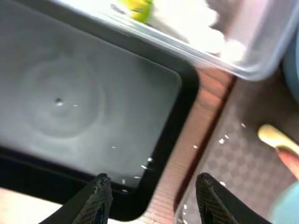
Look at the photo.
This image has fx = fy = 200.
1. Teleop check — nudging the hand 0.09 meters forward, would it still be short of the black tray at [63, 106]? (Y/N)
Y
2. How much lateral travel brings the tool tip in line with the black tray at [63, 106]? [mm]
101 millimeters left, more or less.
